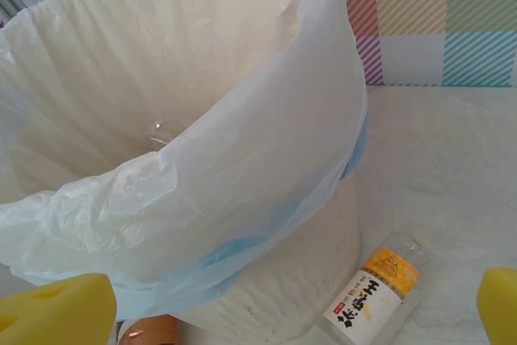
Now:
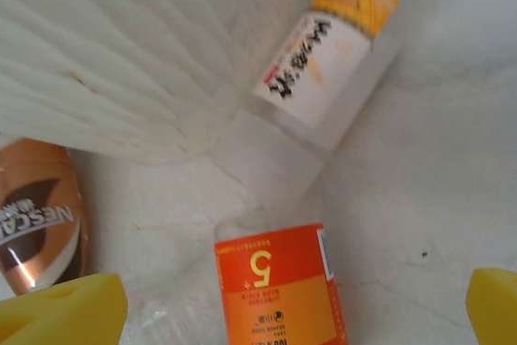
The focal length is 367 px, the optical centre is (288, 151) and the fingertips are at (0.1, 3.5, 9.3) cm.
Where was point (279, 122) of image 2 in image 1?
[340, 340]
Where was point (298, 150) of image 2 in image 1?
out of view
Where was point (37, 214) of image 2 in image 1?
out of view
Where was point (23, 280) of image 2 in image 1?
out of view
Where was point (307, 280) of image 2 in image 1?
out of view
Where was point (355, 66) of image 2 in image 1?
[391, 313]
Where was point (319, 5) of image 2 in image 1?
[371, 269]
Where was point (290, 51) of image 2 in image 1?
[352, 296]
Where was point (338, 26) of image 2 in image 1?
[383, 287]
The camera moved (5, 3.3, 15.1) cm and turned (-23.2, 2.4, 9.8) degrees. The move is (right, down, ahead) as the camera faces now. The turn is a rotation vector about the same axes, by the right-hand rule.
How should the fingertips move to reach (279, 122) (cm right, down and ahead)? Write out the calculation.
Match in image 1: (340, 340)
Lens distortion: small
With the camera's turn undone = (340, 340) rotated by (23.2, -2.4, -9.8) degrees = (336, 168)
Parallax in x = 336 - 279 = 57 px
Pixels from centre = 336 - 288 = 48 px
Depth = (focal length · move right - pixels from centre · move ahead) / parallax = (367 · 5 - 48 · 15.1) / 57 = (1835 - 724.8) / 57 = 1110.2 / 57 = 19.5 cm
Right of the camera = (x - centre x) · depth / focal length = (279 - 288) · 19.5 / 367 = -0.5 cm
Down from the camera = (y - centre y) · depth / focal length = (122 - 151) · 19.5 / 367 = -1.5 cm
From the fingertips = (right, down, depth) - fingertips = (-0.5, -1.5, 19.5) - (0.1, 3.5, 9.3) = (-0.6, -5.0, 10.2) cm
Between the fingers? no
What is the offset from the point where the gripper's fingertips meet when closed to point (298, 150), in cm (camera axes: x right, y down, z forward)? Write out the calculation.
Match in image 1: out of view, so can't triangulate
Depth by eye ≈ 19.2 cm
Right of the camera = (x - centre x) · depth / focal length = (298 - 288) · 19.2 / 367 = 0.5 cm
Down from the camera = (y - centre y) · depth / focal length = (150 - 151) · 19.2 / 367 = -0.1 cm
From the fingertips = (right, down, depth) - fingertips = (0.5, -0.1, 19.2) - (0.1, 3.5, 9.3) = (0.4, -3.6, 9.9) cm
Between the fingers? no
